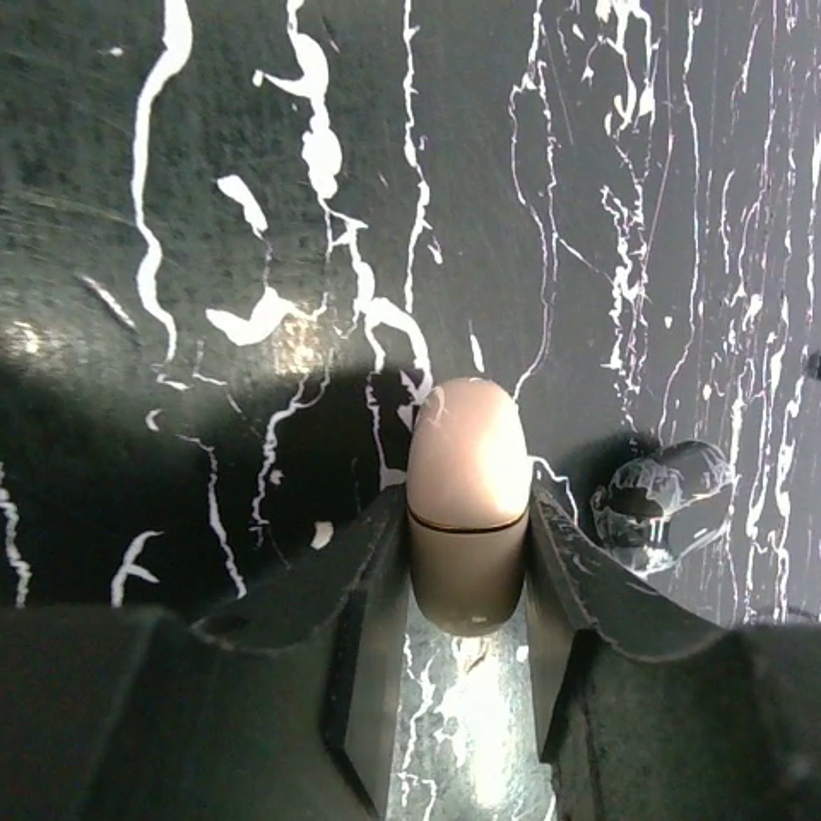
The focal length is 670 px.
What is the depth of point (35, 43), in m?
0.092
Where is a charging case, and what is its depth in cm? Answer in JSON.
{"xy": [467, 459], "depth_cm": 11.4}
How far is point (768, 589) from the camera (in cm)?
37.7
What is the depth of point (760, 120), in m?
0.277
